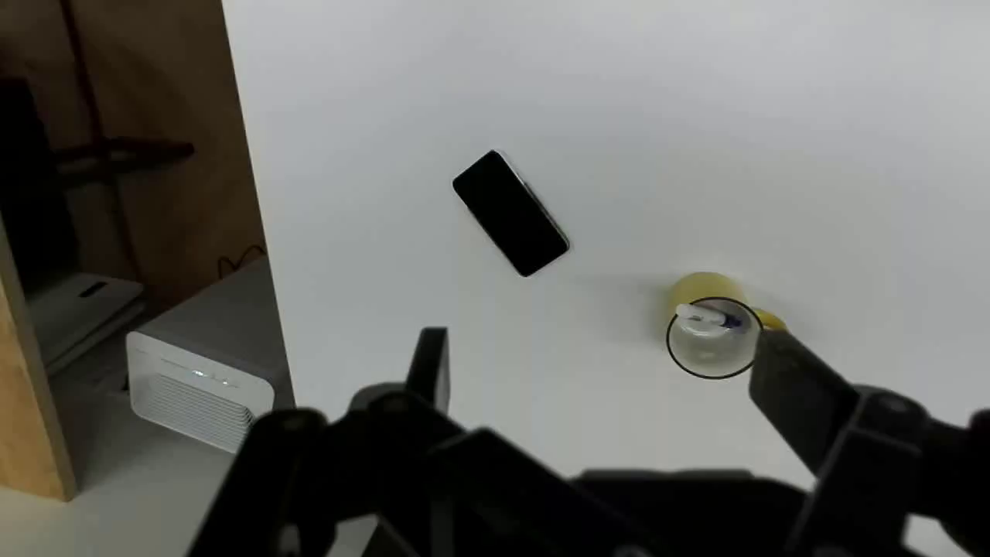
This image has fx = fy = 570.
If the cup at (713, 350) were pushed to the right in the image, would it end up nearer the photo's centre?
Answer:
No
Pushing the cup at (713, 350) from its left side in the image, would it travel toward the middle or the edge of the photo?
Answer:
The edge
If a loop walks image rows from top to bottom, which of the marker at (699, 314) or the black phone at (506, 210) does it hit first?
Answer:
The black phone
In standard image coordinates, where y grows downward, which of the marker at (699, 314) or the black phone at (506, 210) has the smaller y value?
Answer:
The black phone
